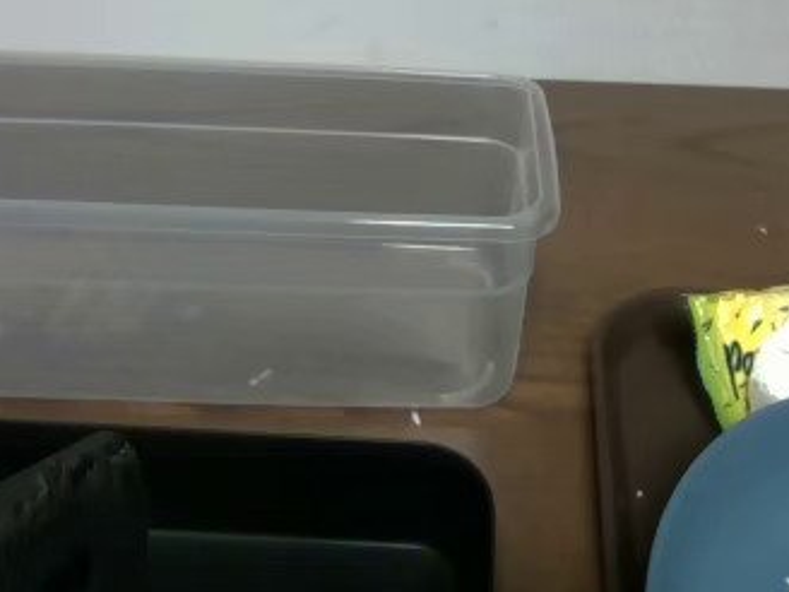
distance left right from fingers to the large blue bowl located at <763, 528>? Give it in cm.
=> 8.6 cm to the right.
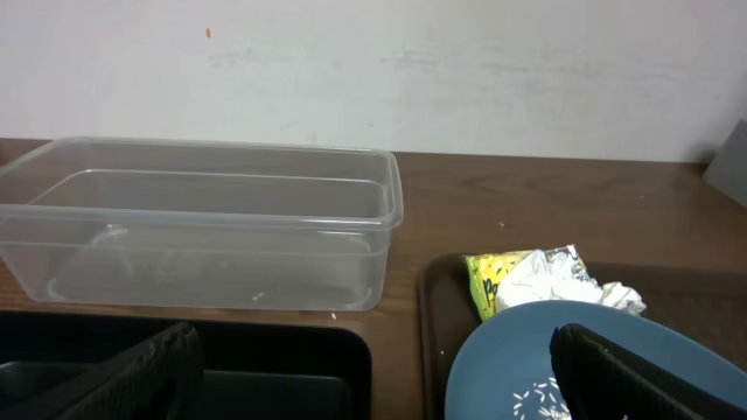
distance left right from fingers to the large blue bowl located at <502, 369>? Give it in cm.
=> 8.6 cm to the right.
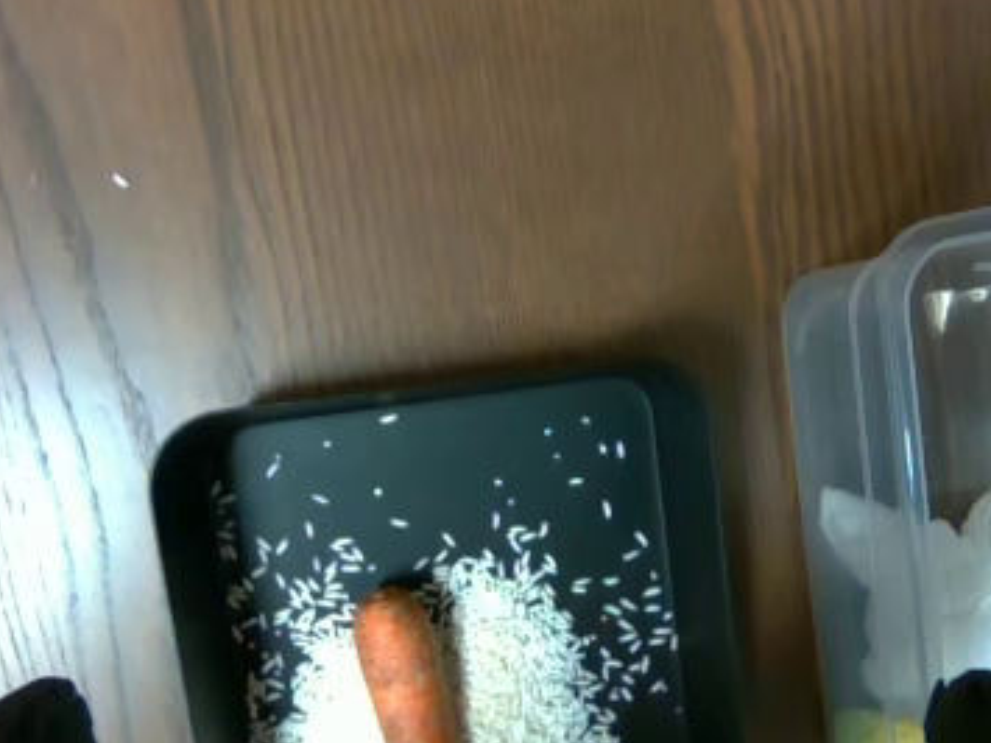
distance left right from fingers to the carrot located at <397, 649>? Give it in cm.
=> 3.7 cm to the left.
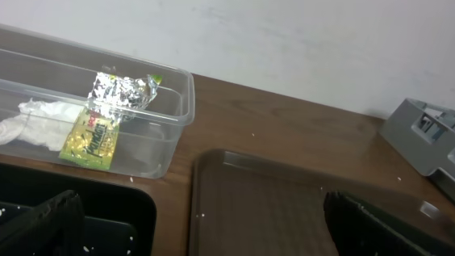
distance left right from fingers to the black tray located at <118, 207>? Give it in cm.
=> 8.0 cm to the left.
